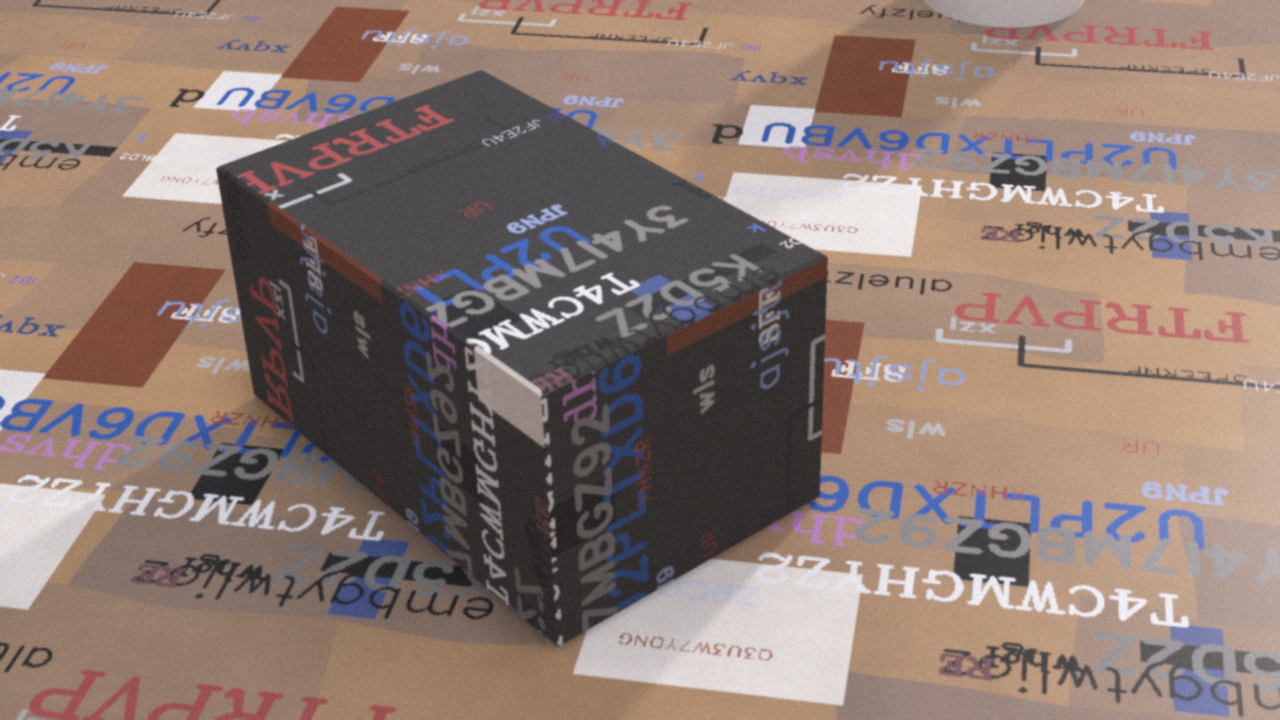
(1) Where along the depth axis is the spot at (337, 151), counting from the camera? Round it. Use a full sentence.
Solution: The spot at (337, 151) lies at roughly 0.47 m from the camera.
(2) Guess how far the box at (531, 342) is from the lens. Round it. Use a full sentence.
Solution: Relative to the camera, the box at (531, 342) sits at a depth of 0.40 m.
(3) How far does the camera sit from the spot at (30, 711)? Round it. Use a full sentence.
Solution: Looking through the camera, the spot at (30, 711) is about 0.41 m away.
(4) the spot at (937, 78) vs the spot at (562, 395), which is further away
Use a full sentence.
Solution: In terms of distance to the camera, between the spot at (937, 78) and the spot at (562, 395) the larger belongs to the spot at (937, 78).
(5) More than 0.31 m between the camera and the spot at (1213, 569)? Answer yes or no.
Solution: yes
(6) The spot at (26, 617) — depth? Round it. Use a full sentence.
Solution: The distance from the camera to the spot at (26, 617) is 0.44 m.
